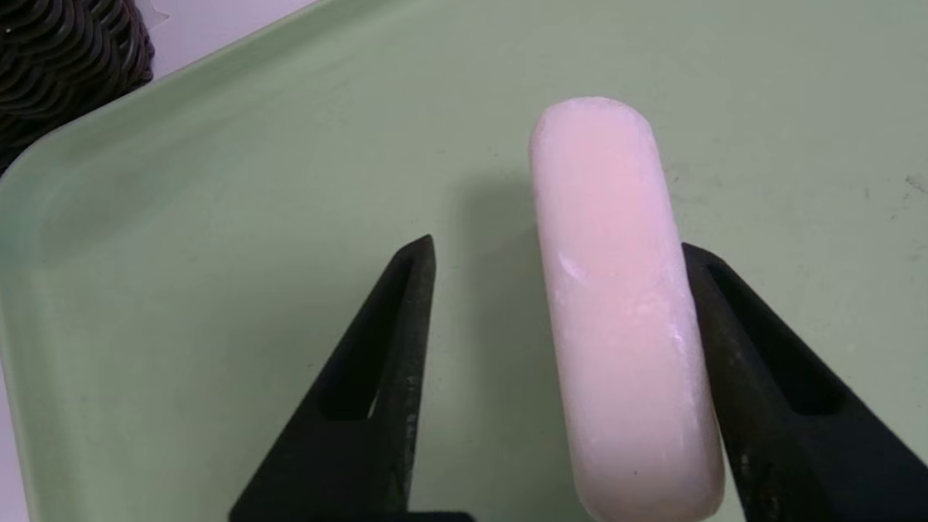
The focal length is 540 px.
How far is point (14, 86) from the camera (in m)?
0.162
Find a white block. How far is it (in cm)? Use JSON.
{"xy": [627, 319], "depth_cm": 9.5}
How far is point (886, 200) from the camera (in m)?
0.158
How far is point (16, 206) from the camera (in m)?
0.180
